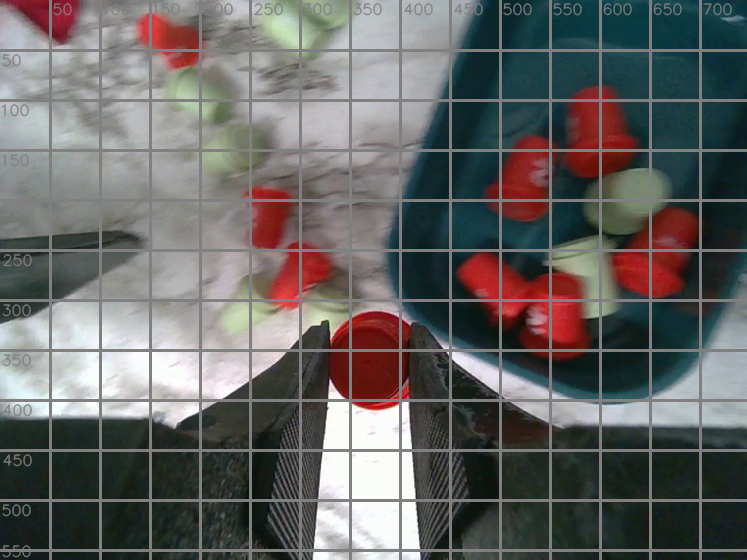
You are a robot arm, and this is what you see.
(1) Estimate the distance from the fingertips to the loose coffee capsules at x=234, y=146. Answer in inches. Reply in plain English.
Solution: The gap from the gripper tips to the loose coffee capsules at x=234, y=146 is around 9.4 inches.
